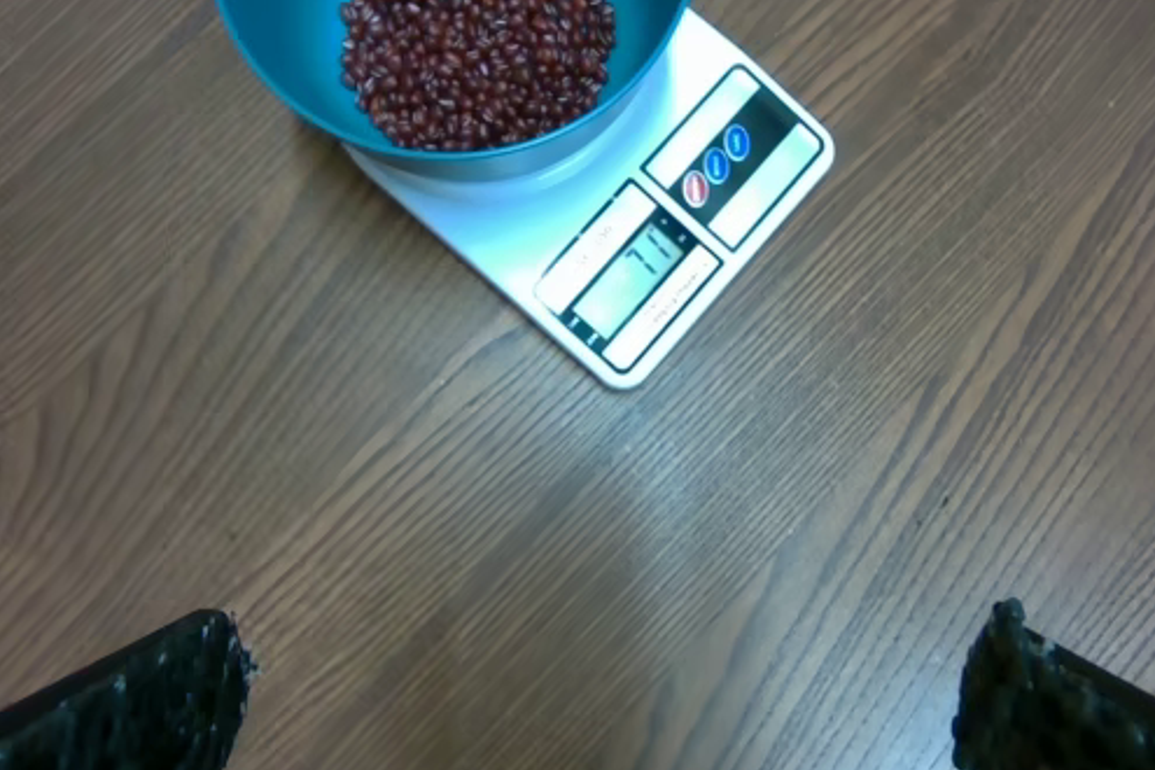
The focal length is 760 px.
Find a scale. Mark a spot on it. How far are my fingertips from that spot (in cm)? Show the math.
Where the fingertips would meet: at (607, 655), depth ~ 9.5 cm
Scale: at (614, 236), depth ~ 32.8 cm
Ahead = object depth - fingertip depth = 32.8 - 9.5 = 23.3 cm
Right of the fingertips ~ 0.1 cm
Down from the fingertips ~ -9.9 cm
Straight-line distance = sqrt(ahead**2 + right**2 + down**2) = sqrt(23.3**2 + 0.1**2 + (-9.9)**2) = 25.3 cm
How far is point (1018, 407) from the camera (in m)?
0.34
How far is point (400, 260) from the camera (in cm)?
34.4
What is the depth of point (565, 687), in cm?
32.4
